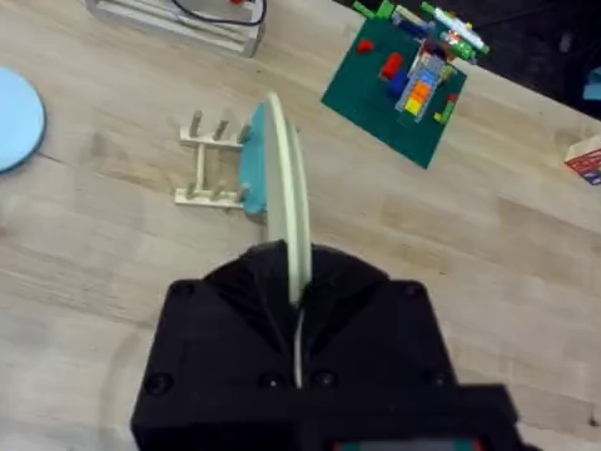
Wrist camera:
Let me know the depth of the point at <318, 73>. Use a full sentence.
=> The distance between the lens and the point at <318, 73> is 56.5 cm.
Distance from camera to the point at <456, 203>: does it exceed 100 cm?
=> no
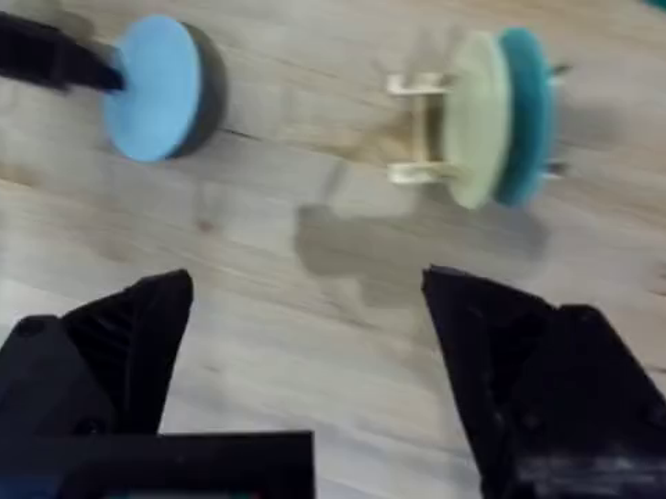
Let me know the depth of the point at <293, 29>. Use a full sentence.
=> The distance between the lens and the point at <293, 29> is 40.7 cm.
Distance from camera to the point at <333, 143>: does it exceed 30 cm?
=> yes
